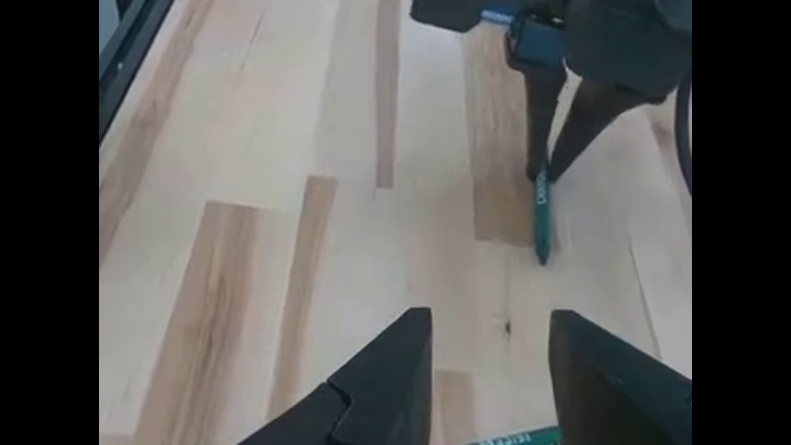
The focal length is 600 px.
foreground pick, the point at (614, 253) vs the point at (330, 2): The point at (614, 253)
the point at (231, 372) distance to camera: 233 millimetres
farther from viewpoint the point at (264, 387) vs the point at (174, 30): The point at (174, 30)
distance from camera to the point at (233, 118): 324 millimetres
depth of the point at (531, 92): 311 millimetres
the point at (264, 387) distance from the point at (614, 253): 194 millimetres
